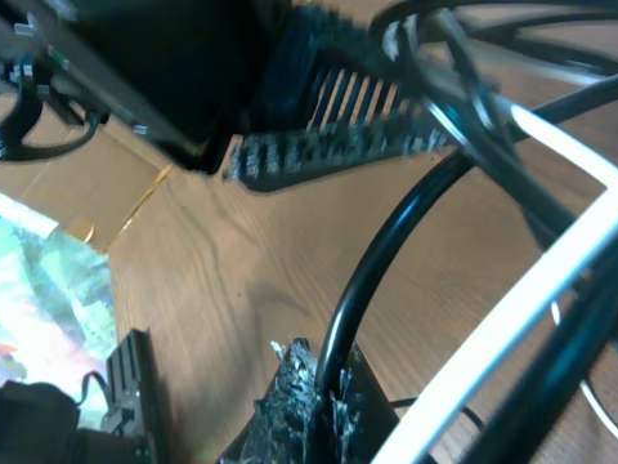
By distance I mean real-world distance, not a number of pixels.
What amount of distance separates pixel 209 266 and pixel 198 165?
43.3cm

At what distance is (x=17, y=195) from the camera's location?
0.761m

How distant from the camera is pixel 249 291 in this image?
467 millimetres

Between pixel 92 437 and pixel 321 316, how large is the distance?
9.07 inches

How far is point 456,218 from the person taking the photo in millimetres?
334

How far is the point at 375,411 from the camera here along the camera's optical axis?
0.066 meters

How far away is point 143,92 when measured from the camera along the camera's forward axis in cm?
9.6

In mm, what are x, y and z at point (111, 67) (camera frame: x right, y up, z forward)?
(-41, 34, 87)

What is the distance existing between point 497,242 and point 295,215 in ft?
0.784

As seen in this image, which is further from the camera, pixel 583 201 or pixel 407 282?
pixel 407 282

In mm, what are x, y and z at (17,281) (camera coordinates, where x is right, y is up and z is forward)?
(-579, -98, 827)

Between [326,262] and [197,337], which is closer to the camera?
[326,262]

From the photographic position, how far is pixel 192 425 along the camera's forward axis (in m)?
0.416

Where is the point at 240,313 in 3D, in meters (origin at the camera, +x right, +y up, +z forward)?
(-0.075, -0.089, 0.458)

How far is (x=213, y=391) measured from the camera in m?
0.423

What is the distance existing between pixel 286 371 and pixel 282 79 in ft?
0.303

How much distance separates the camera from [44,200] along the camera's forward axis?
78.5cm

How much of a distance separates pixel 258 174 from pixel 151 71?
0.042 meters

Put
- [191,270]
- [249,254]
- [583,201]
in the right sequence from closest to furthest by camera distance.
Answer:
[583,201] → [249,254] → [191,270]

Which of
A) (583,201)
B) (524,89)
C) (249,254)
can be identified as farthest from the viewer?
(249,254)

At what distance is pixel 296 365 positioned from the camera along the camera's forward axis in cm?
8.2

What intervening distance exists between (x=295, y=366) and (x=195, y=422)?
39.0 cm

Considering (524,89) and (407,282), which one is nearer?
(407,282)
